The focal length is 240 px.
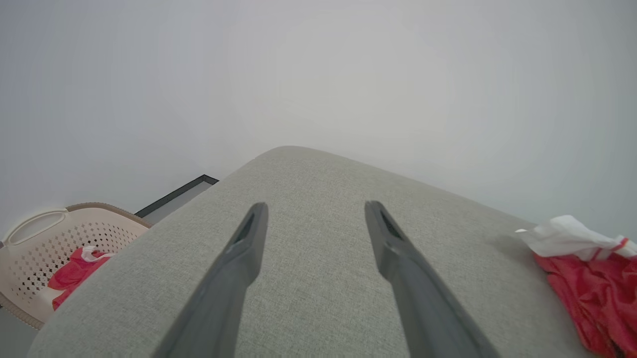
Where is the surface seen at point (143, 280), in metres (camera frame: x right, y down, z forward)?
(-0.166, 0.103, 0.228)

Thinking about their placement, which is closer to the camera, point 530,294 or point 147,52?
point 530,294

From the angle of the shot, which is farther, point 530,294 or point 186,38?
point 186,38

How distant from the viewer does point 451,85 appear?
533mm

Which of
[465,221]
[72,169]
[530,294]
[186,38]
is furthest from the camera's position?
[186,38]

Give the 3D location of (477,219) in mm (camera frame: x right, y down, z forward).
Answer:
(260, 76, 391)

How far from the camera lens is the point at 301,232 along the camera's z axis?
30.2cm

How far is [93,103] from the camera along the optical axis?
0.512 m

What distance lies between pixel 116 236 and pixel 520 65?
95.5 centimetres

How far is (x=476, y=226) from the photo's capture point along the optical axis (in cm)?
36.9

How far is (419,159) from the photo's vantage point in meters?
0.622

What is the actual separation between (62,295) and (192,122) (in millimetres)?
531

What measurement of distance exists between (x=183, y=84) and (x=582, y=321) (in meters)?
0.912

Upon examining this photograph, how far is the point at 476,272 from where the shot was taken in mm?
284

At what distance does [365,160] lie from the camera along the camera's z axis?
66.8 centimetres

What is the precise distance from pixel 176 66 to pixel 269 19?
291mm

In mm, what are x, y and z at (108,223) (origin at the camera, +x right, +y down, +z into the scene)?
(-477, 118, 544)

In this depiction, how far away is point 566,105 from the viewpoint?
480 millimetres

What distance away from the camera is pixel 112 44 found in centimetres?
50.8

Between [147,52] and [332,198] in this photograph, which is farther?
[147,52]

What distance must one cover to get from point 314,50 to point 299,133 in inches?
8.58

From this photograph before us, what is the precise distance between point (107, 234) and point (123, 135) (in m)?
0.241

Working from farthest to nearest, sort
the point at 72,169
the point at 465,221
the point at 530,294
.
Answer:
the point at 72,169 → the point at 465,221 → the point at 530,294
